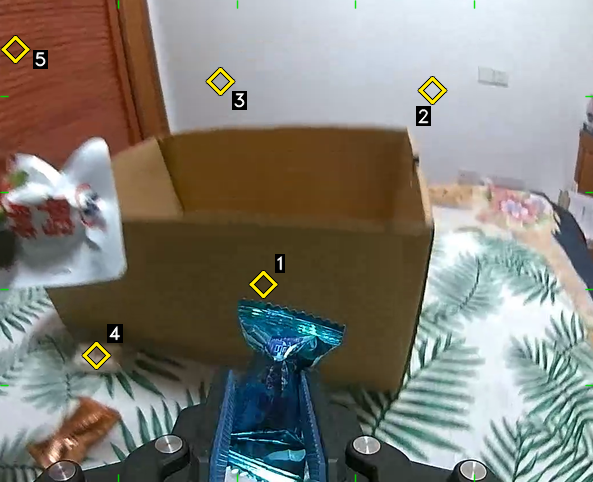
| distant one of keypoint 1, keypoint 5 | Keypoint 5 |
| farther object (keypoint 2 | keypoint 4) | Keypoint 2 |
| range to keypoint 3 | 1.94 m |
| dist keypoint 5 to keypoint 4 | 0.90 m |
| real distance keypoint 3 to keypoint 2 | 1.20 m |
